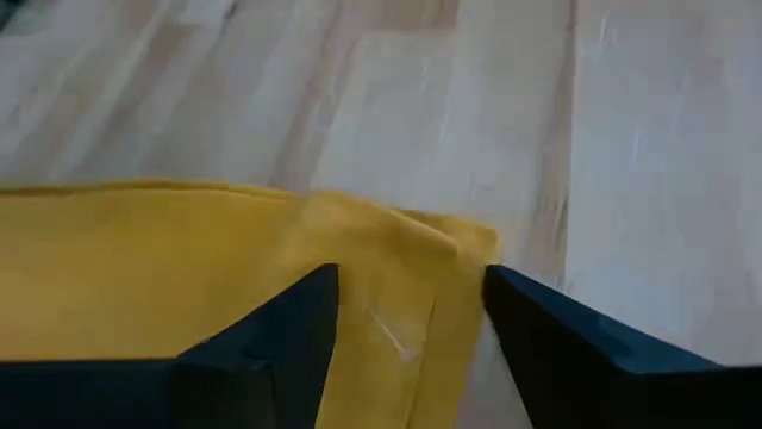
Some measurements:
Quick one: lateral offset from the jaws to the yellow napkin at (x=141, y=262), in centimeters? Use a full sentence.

The lateral offset of the yellow napkin at (x=141, y=262) from the gripper fingertips is 9.2 cm to the left.

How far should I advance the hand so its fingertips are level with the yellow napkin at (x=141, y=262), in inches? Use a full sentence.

The along-axis distance from the fingertips to the yellow napkin at (x=141, y=262) works out to 0.8 in.

